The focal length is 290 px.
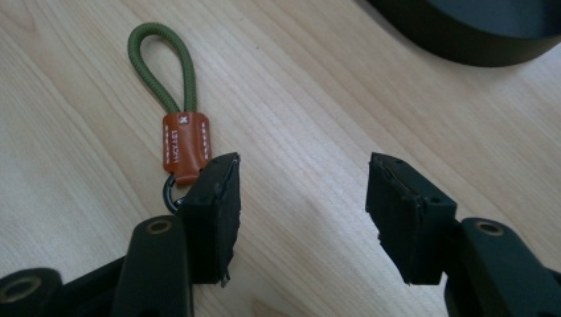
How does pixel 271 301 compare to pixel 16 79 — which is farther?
pixel 16 79

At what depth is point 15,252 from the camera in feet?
0.489

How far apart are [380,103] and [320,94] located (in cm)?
3.7

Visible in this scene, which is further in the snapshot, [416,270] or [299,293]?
[299,293]

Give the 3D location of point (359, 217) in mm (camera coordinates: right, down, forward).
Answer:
(44, 33, 159)

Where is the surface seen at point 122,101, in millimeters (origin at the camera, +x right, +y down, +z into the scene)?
(-94, -34, 171)

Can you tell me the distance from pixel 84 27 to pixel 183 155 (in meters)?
0.116

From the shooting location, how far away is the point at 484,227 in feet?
0.219

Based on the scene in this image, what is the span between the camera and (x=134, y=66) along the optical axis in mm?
169

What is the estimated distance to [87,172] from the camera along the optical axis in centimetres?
16.0

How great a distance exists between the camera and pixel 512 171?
0.169 metres

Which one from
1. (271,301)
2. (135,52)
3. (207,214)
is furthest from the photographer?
(135,52)

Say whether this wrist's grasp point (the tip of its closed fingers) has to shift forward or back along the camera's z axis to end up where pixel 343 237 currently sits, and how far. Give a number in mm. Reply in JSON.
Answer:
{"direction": "forward", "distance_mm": 44}

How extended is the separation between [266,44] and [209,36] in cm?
3.7

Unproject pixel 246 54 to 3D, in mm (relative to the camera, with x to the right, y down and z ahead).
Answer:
(-21, -65, 182)

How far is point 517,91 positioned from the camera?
0.595 feet

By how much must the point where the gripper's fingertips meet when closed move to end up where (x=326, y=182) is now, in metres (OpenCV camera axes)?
(0.017, 0.007, 0.051)

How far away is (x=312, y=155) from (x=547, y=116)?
0.491 feet

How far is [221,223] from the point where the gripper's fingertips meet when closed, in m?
0.046

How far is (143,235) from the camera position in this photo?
64 millimetres

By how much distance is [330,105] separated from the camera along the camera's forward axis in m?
0.175

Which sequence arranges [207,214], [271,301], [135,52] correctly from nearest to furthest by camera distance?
[207,214] < [271,301] < [135,52]

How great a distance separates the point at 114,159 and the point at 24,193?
5.0 centimetres

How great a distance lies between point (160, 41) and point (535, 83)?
24.1 cm

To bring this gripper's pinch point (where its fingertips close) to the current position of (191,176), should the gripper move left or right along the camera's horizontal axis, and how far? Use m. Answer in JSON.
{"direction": "left", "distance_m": 0.055}

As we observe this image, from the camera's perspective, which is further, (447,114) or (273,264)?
(447,114)

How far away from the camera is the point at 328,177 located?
164 mm
